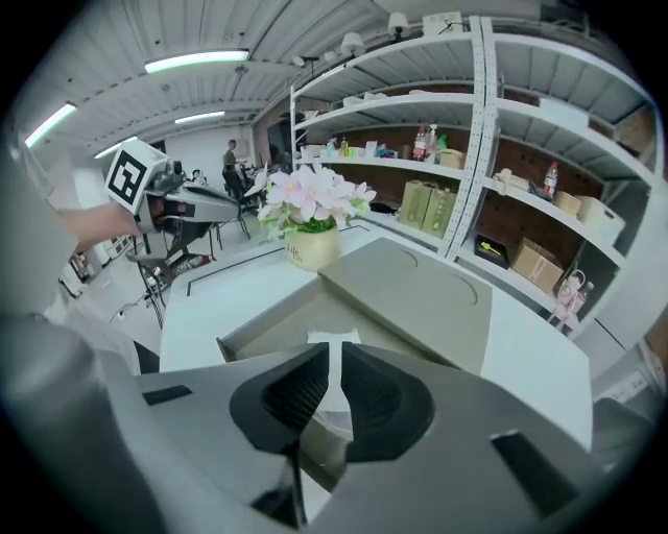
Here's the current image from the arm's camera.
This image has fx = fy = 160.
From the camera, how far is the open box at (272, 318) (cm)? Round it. 20
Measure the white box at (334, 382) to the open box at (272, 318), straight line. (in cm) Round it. 11
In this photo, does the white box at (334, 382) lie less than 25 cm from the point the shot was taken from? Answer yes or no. yes
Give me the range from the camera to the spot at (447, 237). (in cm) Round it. 82
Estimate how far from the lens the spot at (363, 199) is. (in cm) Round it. 26
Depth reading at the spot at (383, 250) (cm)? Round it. 29
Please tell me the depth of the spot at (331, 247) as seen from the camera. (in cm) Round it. 31
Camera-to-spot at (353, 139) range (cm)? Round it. 168
